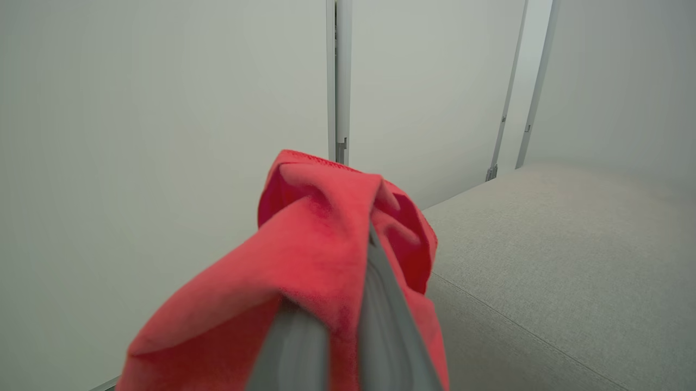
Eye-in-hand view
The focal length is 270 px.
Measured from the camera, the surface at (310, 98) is 66.6 cm away.
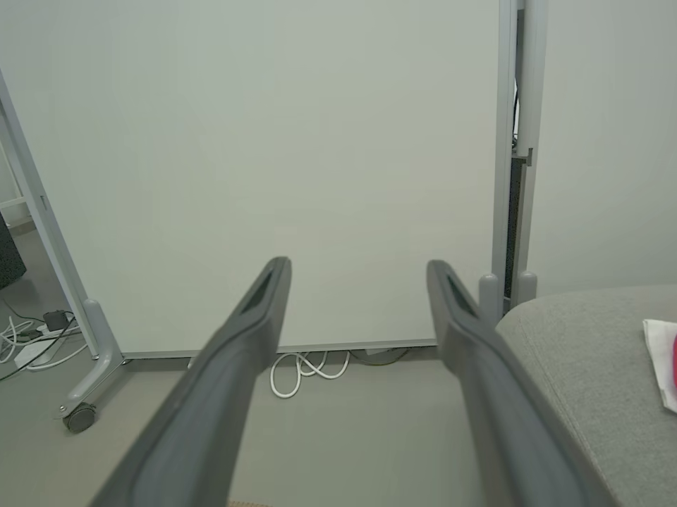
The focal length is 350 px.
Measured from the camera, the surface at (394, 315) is 80.2 cm away.
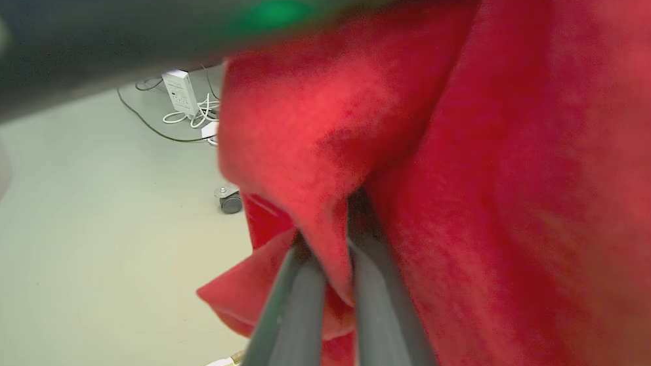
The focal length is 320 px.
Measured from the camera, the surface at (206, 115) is 134.8 cm away.
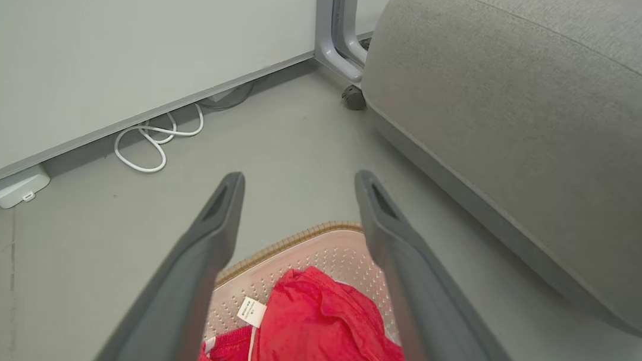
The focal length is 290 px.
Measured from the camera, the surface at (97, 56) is 45.0 cm away.
